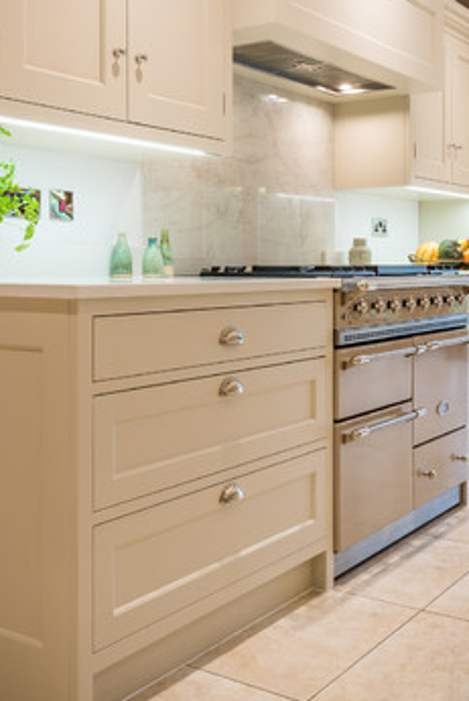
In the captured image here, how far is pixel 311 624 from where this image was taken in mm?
2465

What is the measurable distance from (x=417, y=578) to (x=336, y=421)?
0.58m

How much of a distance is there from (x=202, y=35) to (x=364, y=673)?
1.88m

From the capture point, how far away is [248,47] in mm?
3105

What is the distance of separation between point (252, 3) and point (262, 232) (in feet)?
3.40

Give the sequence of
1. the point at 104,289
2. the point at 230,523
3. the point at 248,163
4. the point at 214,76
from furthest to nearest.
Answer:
the point at 248,163 → the point at 214,76 → the point at 230,523 → the point at 104,289

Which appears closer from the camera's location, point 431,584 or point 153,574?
point 153,574

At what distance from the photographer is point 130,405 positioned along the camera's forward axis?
6.39 ft

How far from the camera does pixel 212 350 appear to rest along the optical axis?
2175mm

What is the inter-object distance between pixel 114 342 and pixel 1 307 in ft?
0.89

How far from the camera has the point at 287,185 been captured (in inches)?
148

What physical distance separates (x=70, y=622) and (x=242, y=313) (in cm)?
84

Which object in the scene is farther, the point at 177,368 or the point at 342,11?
the point at 342,11

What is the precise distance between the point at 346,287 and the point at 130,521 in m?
1.05

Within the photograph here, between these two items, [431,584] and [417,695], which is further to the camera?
[431,584]

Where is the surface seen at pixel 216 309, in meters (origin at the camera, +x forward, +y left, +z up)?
(2.17, 0.04, 0.10)

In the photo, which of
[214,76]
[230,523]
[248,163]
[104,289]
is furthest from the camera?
[248,163]

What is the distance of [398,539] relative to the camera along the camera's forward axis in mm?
3184

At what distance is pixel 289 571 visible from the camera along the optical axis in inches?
103

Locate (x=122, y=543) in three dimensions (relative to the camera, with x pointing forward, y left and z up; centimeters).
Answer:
(196, 24, -41)

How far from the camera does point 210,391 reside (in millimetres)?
2177

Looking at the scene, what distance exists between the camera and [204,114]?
2695 millimetres

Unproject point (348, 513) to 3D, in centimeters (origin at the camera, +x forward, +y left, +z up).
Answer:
(275, -35, -49)
